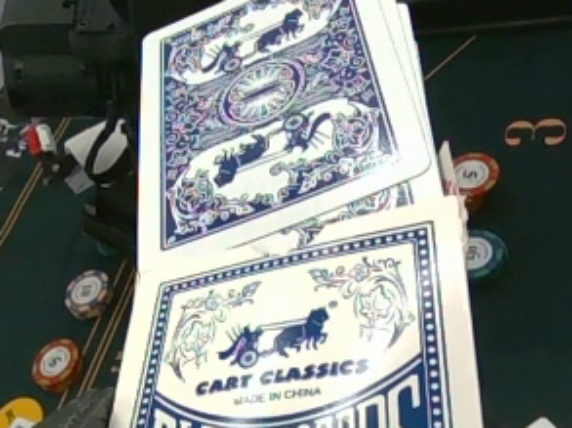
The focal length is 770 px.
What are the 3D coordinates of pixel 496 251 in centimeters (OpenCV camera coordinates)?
(14.2, 2.5, 51.5)

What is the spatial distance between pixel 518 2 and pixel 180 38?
0.511 meters

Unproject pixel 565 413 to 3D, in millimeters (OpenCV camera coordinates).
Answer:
(166, 117, 440)

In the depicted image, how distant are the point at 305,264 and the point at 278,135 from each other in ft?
0.126

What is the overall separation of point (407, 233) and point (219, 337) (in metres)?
0.038

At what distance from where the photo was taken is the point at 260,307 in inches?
5.38

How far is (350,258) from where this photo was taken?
0.136 meters

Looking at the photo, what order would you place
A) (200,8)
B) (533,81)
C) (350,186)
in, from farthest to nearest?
(533,81), (200,8), (350,186)

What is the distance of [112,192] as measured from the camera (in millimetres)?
514

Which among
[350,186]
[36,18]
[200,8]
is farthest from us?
[36,18]

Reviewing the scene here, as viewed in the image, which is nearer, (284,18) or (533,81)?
(284,18)

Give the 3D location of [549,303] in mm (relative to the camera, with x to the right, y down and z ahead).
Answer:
(171, 58, 491)

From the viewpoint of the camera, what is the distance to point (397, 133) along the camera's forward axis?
0.152m

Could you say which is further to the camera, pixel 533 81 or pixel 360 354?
pixel 533 81

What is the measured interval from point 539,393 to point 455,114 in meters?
0.257

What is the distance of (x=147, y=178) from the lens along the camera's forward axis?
176mm

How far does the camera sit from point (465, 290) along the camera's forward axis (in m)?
0.122

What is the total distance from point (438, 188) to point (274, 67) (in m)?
0.061

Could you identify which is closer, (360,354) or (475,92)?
(360,354)

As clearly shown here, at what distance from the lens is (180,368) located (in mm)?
134

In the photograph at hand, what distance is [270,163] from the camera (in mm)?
163

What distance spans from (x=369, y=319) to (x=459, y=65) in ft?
1.876

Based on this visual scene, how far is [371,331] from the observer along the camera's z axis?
0.124 meters
